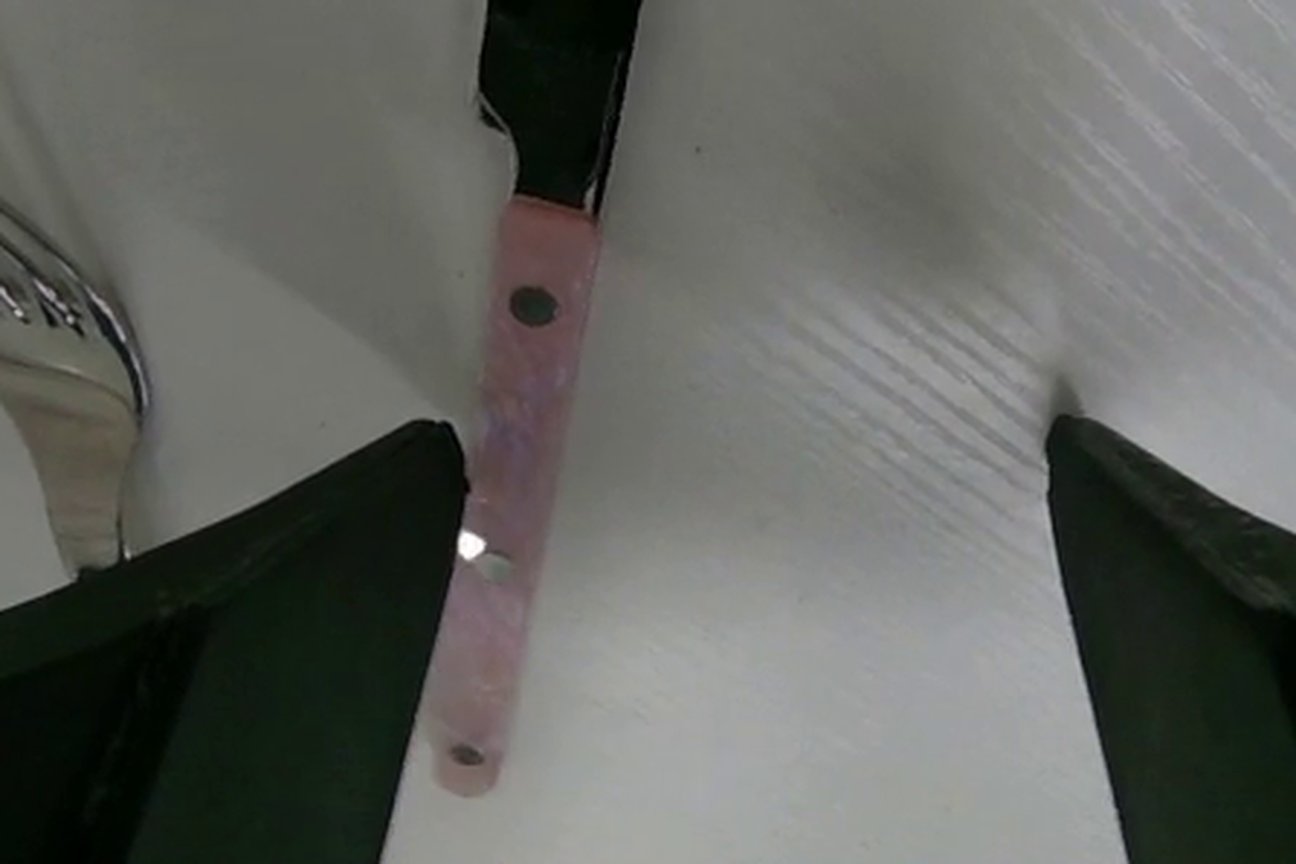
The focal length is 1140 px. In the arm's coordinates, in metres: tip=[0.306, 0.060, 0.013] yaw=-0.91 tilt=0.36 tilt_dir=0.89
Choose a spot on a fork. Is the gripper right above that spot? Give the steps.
Fork: at (56, 352)
Spot straight below the gripper: (753, 434)
Gap right in the picture ≈ -0.096 m
Gap up in the picture ≈ 0.009 m
Picture right, in the arm's axes = (cos(yaw), sin(yaw)) = (cos(-0.91), sin(-0.91)) = (0.614, -0.790)
Picture up, in the arm's axes = (-sin(yaw), cos(yaw)) = (0.790, 0.614)
Move = gap right · picture right + gap up · picture up = -0.096 · (0.614, -0.790) + 0.009 · (0.790, 0.614) = (-0.052, 0.081) m
Target = tip + move = (0.306, 0.060) + (-0.052, 0.081) = (0.254, 0.141) m
Distance to move = √((-0.052)² + 0.081²) = 0.096 m
Lined up (within 0.02 m)? 0.096 ≥ 0.02, so no
